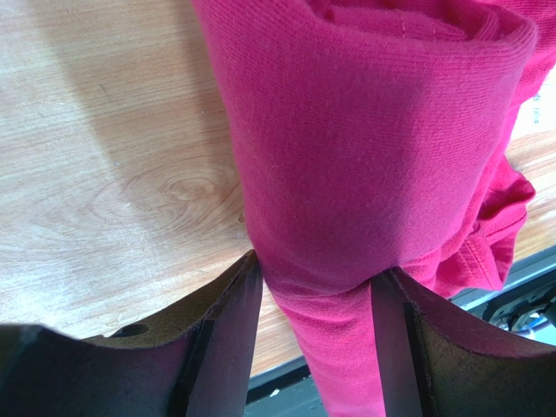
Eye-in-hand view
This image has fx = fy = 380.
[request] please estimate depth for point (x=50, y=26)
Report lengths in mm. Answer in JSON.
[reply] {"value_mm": 89}
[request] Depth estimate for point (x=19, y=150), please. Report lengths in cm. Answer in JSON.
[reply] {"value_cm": 10.5}
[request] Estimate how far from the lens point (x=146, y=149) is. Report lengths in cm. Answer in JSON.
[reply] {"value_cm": 11.7}
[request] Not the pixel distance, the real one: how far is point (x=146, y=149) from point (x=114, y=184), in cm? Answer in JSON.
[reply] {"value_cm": 1.6}
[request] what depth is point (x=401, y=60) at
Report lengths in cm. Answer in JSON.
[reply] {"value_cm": 7.8}
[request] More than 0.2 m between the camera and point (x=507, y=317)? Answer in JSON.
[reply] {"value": true}
